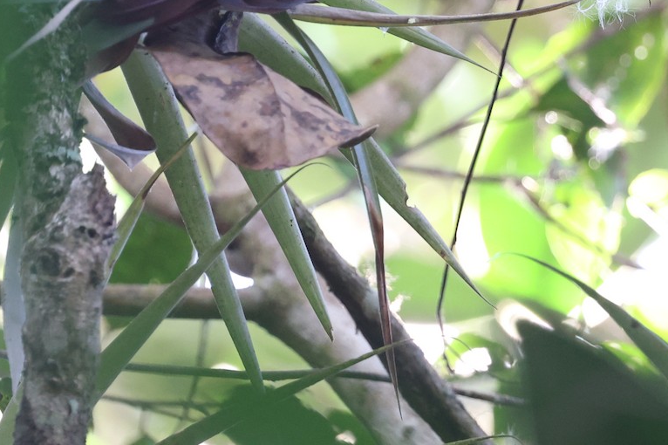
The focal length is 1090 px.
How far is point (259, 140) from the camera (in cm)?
63.7
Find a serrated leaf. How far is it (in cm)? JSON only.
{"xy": [397, 30], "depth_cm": 87.0}
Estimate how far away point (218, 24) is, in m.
0.758
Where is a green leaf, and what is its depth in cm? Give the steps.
Location: (189, 194)
Edges: (136, 50), (255, 382)
Apparent size = √((255 − 136)² + (382 − 50)²) = 353 px
True size ≈ 27.0 cm
Depth = focal length × true size ÷ apparent size = 1090 × 27.0 ÷ 353 = 83.4 cm
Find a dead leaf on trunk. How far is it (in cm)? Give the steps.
Location: (252, 107)
Edges: (146, 49), (355, 142)
Apparent size = √((355 − 146)² + (142 − 49)²) = 229 px
True size ≈ 13.8 cm
Depth = focal length × true size ÷ apparent size = 1090 × 13.8 ÷ 229 = 65.7 cm
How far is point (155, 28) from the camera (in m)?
0.716
